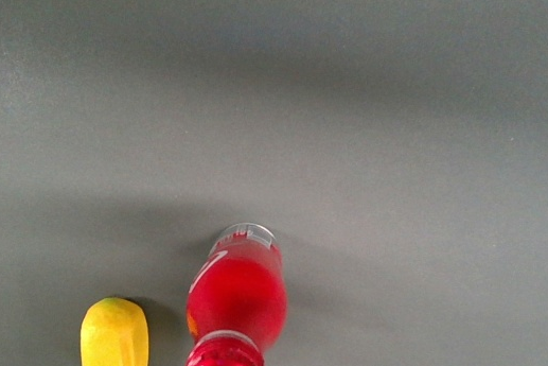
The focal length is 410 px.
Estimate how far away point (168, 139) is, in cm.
28.8
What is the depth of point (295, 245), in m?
0.31
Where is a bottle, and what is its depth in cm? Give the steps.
Pixel: (237, 291)
Endpoints: (187, 319), (281, 330)
Span in pixels = √((281 - 187)² + (330 - 319)²) = 95 px
Actual span ≈ 4.3 cm
Depth = focal length · actual span / span in pixels = 410 · 4.3 / 95 = 18.6 cm
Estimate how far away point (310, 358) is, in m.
0.33
